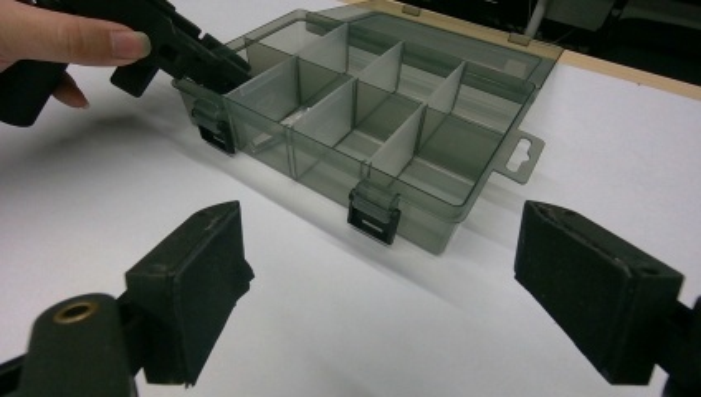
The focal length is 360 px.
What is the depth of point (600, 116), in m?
0.278
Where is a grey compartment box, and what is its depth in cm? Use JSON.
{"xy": [381, 103], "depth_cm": 22.5}
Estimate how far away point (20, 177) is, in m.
0.214
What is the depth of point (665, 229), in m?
0.206
